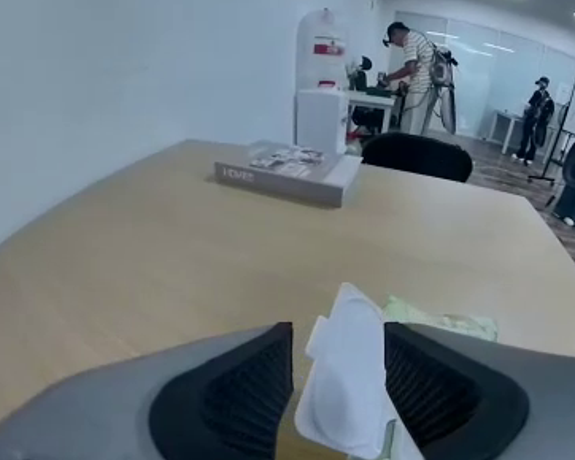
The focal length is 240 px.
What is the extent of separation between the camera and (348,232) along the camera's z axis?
0.36 metres

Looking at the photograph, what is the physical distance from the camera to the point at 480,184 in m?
2.13

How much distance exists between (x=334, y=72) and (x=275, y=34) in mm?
461

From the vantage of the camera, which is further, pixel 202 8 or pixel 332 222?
pixel 202 8

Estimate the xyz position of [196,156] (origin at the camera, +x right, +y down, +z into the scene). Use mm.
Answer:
(-250, -193, 629)

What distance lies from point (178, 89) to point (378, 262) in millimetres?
759

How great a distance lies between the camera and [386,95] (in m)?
2.15

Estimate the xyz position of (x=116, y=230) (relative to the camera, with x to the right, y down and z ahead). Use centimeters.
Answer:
(-27.9, 0.6, 36.9)

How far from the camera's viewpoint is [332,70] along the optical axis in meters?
1.28

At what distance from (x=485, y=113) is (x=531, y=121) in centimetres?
93.2

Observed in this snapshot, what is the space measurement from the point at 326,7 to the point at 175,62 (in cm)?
156.9

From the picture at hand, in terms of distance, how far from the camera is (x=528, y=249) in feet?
0.94

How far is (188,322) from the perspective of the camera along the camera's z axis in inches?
9.59

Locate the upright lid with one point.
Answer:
[347, 389]

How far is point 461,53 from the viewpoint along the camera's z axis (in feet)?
9.53

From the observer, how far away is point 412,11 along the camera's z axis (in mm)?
2904

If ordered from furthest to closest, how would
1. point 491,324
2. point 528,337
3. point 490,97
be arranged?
point 490,97 > point 528,337 > point 491,324

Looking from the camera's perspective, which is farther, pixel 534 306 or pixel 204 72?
pixel 204 72
